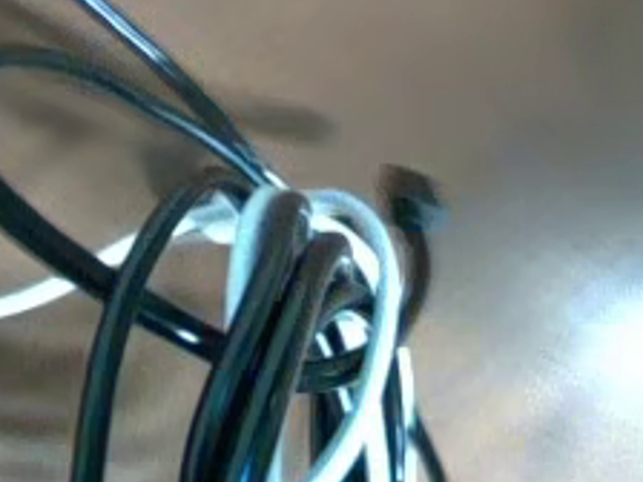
the surface at x=592, y=162 z-depth: 11.7in
farther from camera (the surface at x=561, y=362 vs the surface at x=107, y=139): the surface at x=561, y=362
the surface at x=564, y=193 or the surface at x=374, y=202 nearer camera: the surface at x=374, y=202
